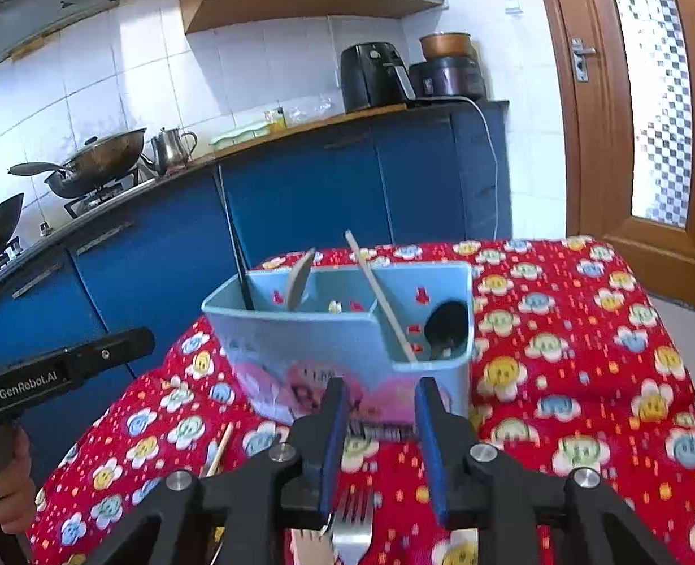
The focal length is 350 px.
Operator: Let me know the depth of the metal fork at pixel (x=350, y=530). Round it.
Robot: roughly 17 cm
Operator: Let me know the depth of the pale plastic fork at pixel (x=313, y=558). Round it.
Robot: roughly 15 cm
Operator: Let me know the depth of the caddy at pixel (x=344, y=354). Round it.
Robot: roughly 20 cm
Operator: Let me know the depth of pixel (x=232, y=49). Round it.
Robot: roughly 106 cm
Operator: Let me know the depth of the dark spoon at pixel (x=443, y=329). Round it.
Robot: roughly 23 cm
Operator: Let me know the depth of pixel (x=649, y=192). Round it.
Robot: roughly 92 cm
